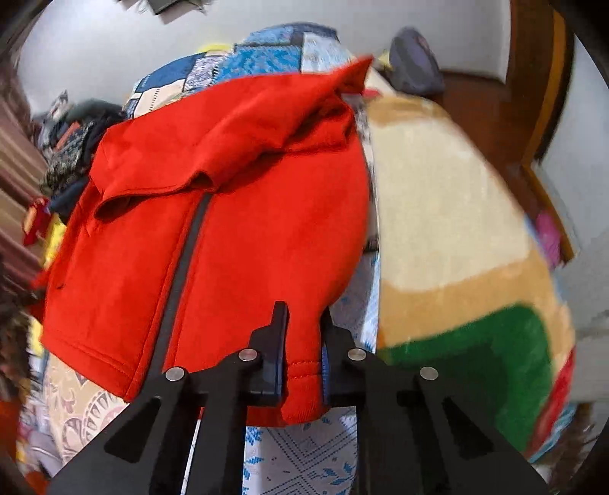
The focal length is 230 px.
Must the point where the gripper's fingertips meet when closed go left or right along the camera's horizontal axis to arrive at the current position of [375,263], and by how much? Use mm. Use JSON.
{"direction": "right", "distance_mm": 50}

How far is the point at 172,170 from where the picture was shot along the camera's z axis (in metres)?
0.216

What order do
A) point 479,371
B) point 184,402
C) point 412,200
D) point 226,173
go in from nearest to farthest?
1. point 184,402
2. point 479,371
3. point 412,200
4. point 226,173

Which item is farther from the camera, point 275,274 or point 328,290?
point 275,274

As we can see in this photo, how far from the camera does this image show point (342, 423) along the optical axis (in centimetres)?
9.9

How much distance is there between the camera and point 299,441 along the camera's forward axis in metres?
0.098

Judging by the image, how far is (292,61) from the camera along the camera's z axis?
16.51 inches

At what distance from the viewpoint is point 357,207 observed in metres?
0.153

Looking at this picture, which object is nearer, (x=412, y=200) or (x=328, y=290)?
(x=328, y=290)

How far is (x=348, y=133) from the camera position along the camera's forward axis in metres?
0.207

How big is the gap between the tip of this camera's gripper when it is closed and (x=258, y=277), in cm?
3.5

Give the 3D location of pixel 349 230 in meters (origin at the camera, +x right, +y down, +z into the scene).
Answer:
(0.033, -0.013, 0.142)

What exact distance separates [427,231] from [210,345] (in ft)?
0.528

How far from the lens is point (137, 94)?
510 millimetres

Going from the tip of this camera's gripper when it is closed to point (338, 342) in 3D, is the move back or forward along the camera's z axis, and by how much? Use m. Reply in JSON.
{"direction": "back", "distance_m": 0.041}

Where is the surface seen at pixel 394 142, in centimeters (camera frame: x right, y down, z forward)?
(10.0, -11.2, 20.5)

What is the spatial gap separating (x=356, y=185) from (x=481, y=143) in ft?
3.788

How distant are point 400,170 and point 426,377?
6.91 inches

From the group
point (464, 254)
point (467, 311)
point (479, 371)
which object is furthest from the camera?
point (464, 254)

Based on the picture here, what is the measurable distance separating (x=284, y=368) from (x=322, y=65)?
22.81 inches

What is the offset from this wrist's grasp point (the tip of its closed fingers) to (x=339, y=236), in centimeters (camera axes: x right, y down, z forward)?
(2.5, -4.6, 1.0)

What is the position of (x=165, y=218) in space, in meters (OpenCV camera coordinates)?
(-0.120, -0.031, 0.188)

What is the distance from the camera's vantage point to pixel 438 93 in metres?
0.939

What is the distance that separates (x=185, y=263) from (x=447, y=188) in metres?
0.219

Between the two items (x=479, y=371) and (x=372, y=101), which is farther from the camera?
(x=372, y=101)

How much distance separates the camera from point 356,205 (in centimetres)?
15.5

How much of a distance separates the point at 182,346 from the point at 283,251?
0.288 ft
